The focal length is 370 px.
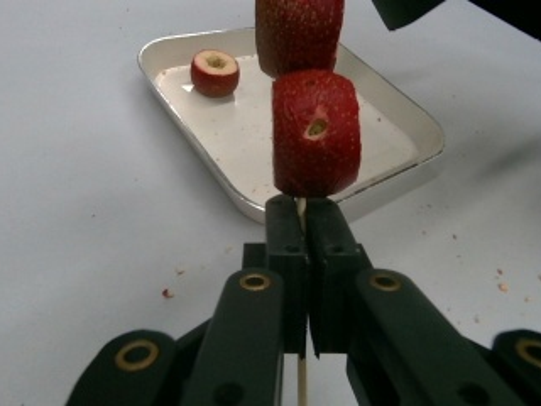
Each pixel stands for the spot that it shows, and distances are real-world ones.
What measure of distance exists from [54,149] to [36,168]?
0.045 feet

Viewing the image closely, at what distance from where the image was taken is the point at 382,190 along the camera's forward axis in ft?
0.69

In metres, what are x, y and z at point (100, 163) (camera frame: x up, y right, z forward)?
(0.019, -0.082, 0.175)

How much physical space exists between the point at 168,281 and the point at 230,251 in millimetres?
30

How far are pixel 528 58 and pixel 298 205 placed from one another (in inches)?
16.99

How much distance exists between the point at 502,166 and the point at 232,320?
25.7 cm

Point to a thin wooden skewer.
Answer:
[301, 381]

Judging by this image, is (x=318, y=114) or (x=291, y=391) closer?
(x=318, y=114)

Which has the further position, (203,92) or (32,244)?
(203,92)

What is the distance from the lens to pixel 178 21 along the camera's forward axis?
10.99 inches

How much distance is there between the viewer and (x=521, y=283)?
188mm

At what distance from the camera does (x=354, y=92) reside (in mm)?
89

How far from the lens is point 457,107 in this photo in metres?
0.29

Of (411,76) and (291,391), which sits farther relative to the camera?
(411,76)

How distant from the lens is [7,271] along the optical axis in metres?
0.13

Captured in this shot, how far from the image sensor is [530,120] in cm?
30.6

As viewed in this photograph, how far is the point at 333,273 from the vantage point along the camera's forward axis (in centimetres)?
7.5

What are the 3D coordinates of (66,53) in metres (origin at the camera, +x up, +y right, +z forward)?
(0.093, -0.127, 0.223)
